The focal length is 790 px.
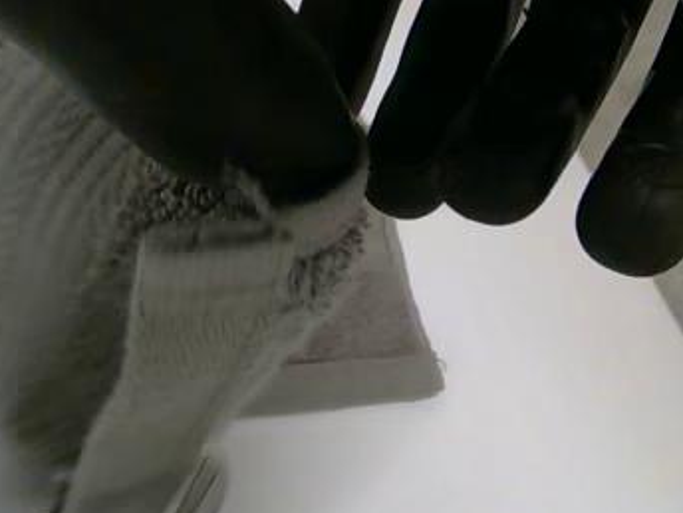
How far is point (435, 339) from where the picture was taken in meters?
0.410

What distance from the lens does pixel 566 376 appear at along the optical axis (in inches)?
18.97

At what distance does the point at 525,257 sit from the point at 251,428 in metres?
0.286

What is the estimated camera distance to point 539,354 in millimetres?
473

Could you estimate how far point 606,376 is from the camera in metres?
0.517

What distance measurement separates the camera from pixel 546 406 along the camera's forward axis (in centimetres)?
44.8

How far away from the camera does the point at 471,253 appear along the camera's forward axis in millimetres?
487

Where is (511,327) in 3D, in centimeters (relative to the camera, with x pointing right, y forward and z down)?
(10.3, 46.9, 4.3)

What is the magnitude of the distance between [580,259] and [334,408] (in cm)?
32.0

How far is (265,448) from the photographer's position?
305 millimetres

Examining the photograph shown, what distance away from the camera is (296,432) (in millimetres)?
318

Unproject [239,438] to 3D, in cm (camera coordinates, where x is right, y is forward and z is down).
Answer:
(-3.9, 29.9, 6.9)

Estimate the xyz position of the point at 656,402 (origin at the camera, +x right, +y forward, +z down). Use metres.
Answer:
(0.228, 0.549, 0.106)

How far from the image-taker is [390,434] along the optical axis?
35.2cm
